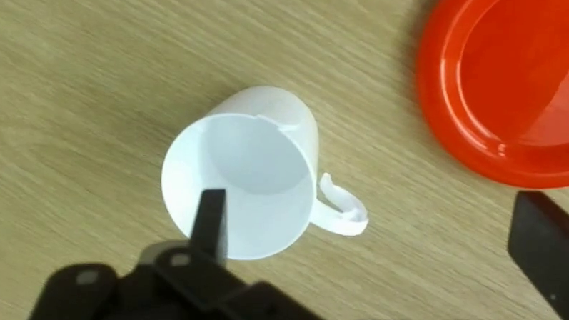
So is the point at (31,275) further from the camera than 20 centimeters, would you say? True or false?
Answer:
true
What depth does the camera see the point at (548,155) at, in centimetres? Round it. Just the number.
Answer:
29
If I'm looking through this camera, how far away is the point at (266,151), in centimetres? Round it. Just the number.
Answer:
31
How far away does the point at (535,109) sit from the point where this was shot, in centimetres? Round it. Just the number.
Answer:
29
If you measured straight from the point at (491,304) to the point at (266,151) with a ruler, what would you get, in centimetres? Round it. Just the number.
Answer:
17
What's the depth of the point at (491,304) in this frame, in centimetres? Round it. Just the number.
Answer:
33
